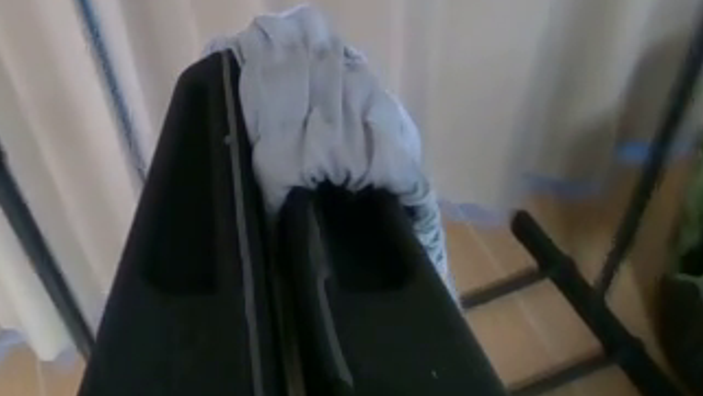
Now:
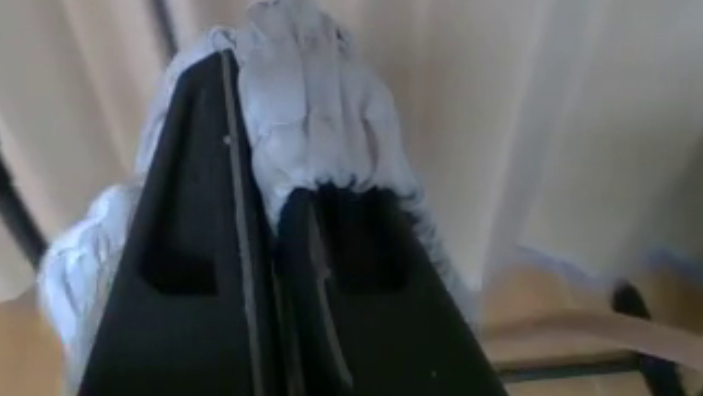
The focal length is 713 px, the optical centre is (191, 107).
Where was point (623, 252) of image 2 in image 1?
[506, 185]
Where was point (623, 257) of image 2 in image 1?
[507, 188]
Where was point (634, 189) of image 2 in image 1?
[503, 118]
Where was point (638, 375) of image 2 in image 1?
[548, 281]
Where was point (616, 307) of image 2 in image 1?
[516, 234]
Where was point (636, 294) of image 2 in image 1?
[529, 218]
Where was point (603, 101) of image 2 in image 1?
[463, 43]
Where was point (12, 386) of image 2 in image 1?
out of view
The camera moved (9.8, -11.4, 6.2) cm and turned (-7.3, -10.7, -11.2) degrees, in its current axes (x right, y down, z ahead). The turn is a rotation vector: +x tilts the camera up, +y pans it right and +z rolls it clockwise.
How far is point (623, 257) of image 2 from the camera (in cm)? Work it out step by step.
Match in image 1: (507, 188)
Lens distortion: small
Without the rotation = (507, 188) rotated by (7.3, 10.7, 11.2) degrees = (661, 180)
Parallax in y = 180 - 257 = -77 px
Pixels from centre = 180 - 107 = 73 px
Depth = (focal length * move down - pixels from centre * move ahead) / parallax = (713 * (-11.4) - 73 * 6.2) / (-77) = (-8128.2 - 452.6) / (-77) = -8580.8 / (-77) = 111.4 cm
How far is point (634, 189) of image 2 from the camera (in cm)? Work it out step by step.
Match in image 1: (503, 118)
Lens distortion: small
Without the rotation = (503, 118) rotated by (7.3, 10.7, 11.2) degrees = (677, 105)
Parallax in y = 105 - 189 = -84 px
Pixels from centre = 105 - 107 = -2 px
Depth = (focal length * move down - pixels from centre * move ahead) / parallax = (713 * (-11.4) - (-2) * 6.2) / (-84) = (-8128.2 - (-12.4)) / (-84) = -8115.8 / (-84) = 96.6 cm
